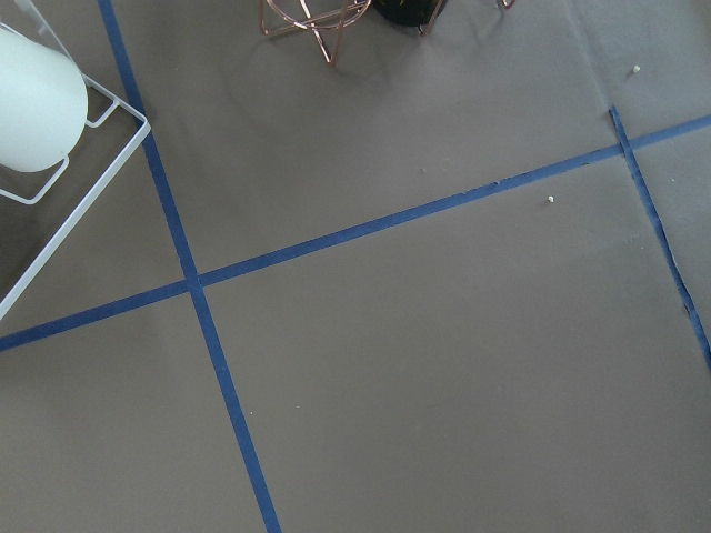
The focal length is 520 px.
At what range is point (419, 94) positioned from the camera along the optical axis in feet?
1.480

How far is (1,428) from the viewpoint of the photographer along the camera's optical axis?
365 mm

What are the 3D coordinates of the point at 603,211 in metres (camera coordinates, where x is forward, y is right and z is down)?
(0.464, 0.222, -0.052)

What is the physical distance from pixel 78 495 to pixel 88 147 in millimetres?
259

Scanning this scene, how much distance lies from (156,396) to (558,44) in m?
0.463

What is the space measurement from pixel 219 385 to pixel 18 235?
187 mm

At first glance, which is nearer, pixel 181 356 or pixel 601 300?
pixel 181 356

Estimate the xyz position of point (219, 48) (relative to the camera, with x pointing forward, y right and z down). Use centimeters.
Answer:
(42.8, -11.3, -18.3)

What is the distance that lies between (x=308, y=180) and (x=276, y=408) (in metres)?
0.183

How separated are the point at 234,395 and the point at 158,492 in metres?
0.086

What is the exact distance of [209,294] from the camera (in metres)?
0.400

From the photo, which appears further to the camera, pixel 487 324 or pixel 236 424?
pixel 487 324

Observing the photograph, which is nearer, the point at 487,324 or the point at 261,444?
the point at 261,444

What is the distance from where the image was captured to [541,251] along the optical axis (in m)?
0.449

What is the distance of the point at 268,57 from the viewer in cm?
43.4

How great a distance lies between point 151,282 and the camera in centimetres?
39.5

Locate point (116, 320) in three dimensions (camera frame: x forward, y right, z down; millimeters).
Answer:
(387, -180, 38)

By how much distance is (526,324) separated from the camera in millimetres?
438

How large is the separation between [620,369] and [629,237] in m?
0.118

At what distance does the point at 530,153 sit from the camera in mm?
460

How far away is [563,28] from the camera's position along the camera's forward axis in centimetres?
48.3
